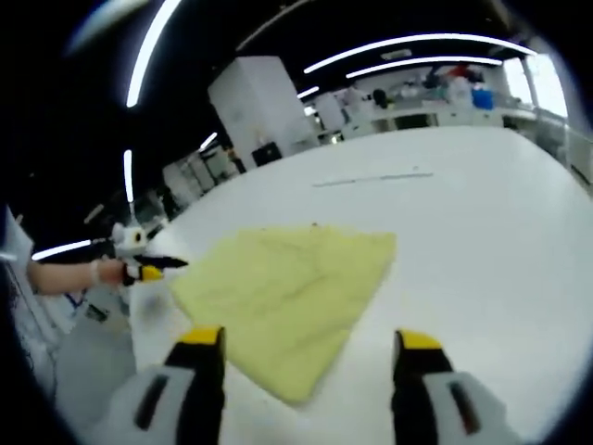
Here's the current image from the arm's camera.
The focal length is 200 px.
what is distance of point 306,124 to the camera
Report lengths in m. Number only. 2.334
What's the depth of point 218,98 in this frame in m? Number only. 2.395
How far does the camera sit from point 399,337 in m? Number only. 0.087
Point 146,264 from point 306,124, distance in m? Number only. 2.601
